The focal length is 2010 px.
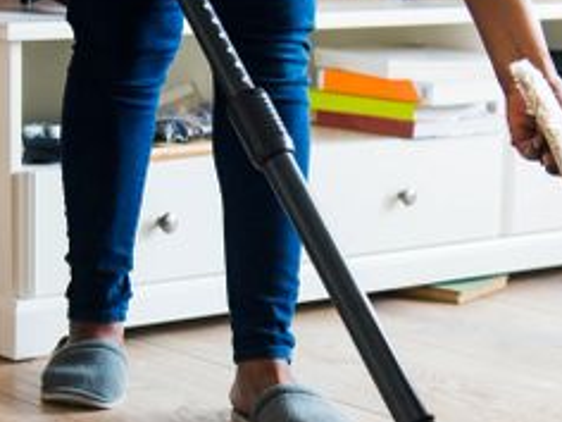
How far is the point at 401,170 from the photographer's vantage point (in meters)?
2.87

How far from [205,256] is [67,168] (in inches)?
20.4

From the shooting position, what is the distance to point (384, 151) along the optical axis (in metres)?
2.84

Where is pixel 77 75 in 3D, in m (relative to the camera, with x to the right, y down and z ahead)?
(-0.22, -0.14, 2.12)

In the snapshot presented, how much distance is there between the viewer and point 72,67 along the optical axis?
2.13m

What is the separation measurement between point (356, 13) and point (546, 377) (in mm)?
632

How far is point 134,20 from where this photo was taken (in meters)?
2.07

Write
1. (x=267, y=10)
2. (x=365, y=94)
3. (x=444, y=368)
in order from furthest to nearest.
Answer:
(x=365, y=94) → (x=444, y=368) → (x=267, y=10)

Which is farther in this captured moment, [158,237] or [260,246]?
[158,237]

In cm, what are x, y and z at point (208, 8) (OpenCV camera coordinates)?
(-6, -16, 163)

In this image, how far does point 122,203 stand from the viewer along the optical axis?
7.04 feet

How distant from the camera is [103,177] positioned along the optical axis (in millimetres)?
2131

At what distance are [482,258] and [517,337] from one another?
1.13 feet

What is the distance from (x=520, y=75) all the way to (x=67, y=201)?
32.9 inches

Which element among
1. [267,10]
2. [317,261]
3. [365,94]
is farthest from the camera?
[365,94]

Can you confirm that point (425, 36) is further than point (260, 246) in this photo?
Yes

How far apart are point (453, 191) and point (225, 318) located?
448 mm

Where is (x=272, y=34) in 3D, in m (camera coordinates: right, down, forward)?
(-0.01, -0.17, 1.96)

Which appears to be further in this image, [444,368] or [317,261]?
[444,368]

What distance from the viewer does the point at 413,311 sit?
2792mm

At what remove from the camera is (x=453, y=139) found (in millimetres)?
2937

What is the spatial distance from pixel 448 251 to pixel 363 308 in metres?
1.38

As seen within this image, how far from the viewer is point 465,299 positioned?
2859 mm
